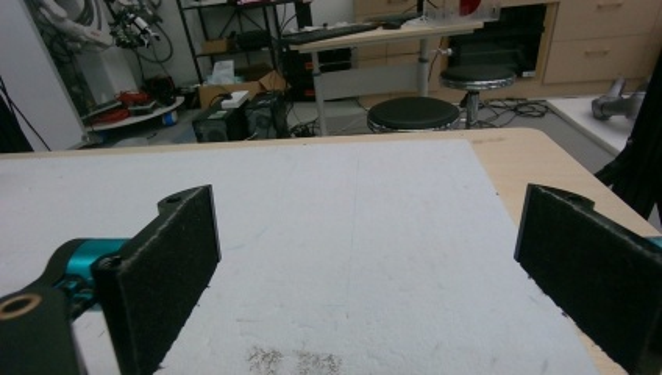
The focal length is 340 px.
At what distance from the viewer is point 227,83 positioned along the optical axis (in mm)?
2589

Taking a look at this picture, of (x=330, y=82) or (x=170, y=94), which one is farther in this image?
(x=170, y=94)

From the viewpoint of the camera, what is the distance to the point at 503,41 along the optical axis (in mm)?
2372

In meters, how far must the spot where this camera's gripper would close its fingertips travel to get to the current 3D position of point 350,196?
0.205

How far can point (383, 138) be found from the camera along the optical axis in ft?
1.547

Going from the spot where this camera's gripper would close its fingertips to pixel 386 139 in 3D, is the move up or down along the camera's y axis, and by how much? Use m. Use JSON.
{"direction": "up", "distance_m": 0.071}

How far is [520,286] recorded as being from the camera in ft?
0.676

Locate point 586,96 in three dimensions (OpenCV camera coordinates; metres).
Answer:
(1.784, -0.635, 2.353)

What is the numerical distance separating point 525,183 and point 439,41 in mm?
2300

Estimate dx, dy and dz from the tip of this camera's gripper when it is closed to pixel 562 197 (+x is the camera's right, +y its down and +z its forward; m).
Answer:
(0.048, -0.004, -0.029)

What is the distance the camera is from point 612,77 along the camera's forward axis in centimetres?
230.9

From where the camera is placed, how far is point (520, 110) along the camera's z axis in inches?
89.79

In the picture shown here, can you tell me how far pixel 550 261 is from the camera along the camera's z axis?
0.286 ft

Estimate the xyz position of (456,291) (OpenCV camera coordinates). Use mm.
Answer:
(77, 64, 208)

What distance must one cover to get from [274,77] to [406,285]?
273.8cm

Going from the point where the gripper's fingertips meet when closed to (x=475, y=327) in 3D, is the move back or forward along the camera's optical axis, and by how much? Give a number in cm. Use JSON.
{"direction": "forward", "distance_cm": 7.2}

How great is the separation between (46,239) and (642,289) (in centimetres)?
39.7

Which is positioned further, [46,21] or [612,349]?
[46,21]

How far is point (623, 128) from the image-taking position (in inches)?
70.18

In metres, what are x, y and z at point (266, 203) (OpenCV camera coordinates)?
(-0.061, 0.016, 0.319)

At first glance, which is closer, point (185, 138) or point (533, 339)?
point (533, 339)

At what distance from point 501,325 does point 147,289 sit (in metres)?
0.185

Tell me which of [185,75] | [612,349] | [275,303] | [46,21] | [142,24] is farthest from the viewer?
[185,75]

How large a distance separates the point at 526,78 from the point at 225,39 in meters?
2.422

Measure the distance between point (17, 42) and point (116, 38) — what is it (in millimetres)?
728

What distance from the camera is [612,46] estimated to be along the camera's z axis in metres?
2.222

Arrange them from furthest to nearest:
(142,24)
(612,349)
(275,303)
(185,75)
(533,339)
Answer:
(185,75) → (142,24) → (275,303) → (533,339) → (612,349)
